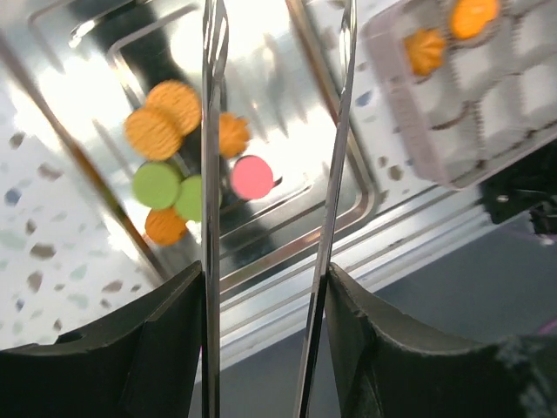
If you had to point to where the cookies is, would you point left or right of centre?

left

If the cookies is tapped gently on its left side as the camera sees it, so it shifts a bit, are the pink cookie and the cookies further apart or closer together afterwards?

closer together

